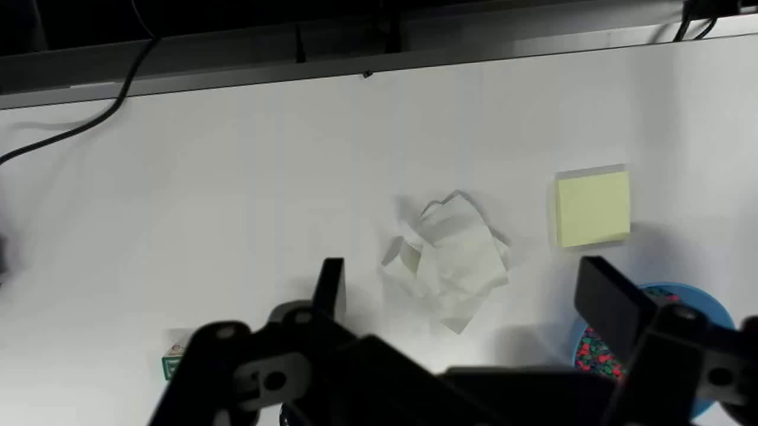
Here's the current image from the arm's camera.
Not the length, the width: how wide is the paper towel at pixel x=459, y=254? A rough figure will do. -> Close to 119 millimetres.
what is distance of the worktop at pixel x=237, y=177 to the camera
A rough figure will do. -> It's roughly 495 millimetres from the lens.
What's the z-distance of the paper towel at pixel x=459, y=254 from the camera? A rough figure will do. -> Roughly 508 millimetres.
